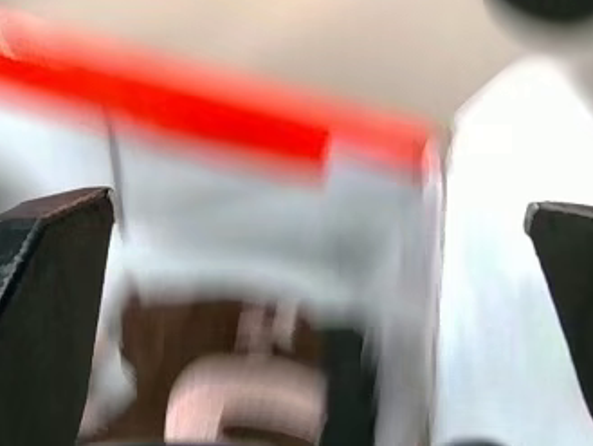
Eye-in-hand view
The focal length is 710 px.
What's the depth of the shoe located at (217, 372) in this frame? In centimetres, please. Round it. -> Roughly 20 cm.
is the spot at (404, 147) further away than 30 cm from cam
Answer yes or no. -> no
What distance separates the spot at (237, 315) from the camera? In centimetres, please. Round it. -> The depth is 21 cm.
Is the spot at (568, 223) nearer to the camera than the spot at (222, 157), or the other way round? -> The nearer one is the spot at (568, 223).
Tell me if the spot at (330, 309) is beyond 53 cm from the camera. Answer yes or no. -> no
Based on this photo, what's the distance between the spot at (568, 223) and the shoe located at (217, 372)? In centimetres, please. Round it. -> It's about 13 cm.
please estimate depth for the spot at (346, 311)
In centimetres, please. Round it. -> Maybe 22 cm.
